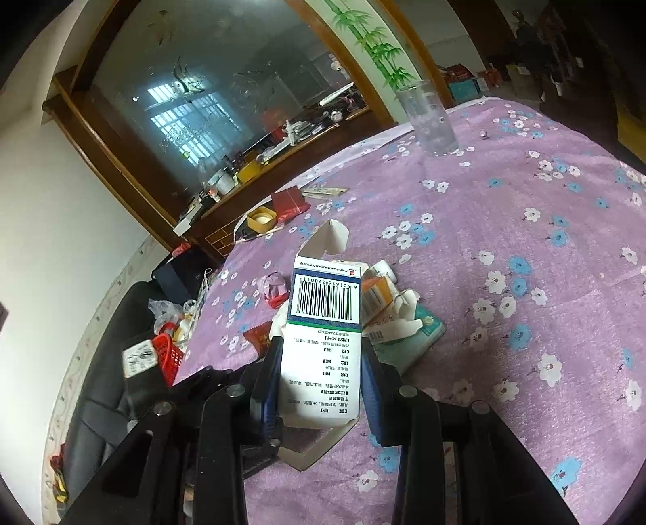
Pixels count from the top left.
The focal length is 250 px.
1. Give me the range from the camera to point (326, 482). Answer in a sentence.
Along the camera's viewing axis, point (326, 482) is 16.6 centimeters out.
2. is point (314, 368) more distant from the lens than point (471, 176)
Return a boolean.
False
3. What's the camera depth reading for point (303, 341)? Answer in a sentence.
In this image, the depth of point (303, 341) is roughly 10.4 centimeters.
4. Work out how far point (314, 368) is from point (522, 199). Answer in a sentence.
Taking depth into account, point (314, 368) and point (522, 199) are 32.9 centimeters apart.
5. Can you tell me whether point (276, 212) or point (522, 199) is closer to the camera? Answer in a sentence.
From the camera's viewpoint, the closer of point (276, 212) and point (522, 199) is point (522, 199).
